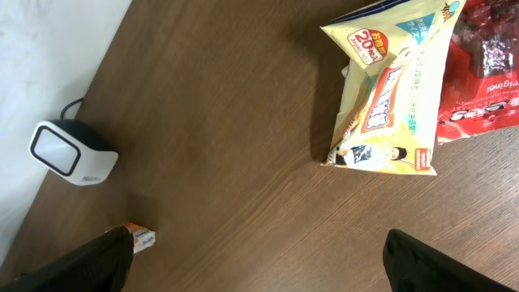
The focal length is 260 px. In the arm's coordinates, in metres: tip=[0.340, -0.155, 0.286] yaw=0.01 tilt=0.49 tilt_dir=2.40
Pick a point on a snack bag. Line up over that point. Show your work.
Snack bag: pixel (392, 36)
Spot straight below the gripper: (331, 154)
Gap right in the image ≈ 0.057 m
Gap up in the image ≈ 0.121 m
Image right, in the arm's axes = (cos(yaw), sin(yaw)) = (cos(0.01), sin(0.01)) = (1.000, 0.010)
Image up, in the arm's axes = (-sin(yaw), cos(yaw)) = (-0.010, 1.000)
Move = gap right × image right + gap up × image up = 0.057 × (1.000, 0.010) + 0.121 × (-0.010, 1.000) = (0.056, 0.122) m
Goal = tip + move = (0.340, -0.155) + (0.056, 0.122) = (0.396, -0.033) m
Length of the move = √(0.056² + 0.122²) = 0.134 m
Lined up to begin with (within 0.02 m)? 0.134 ≥ 0.02, so no
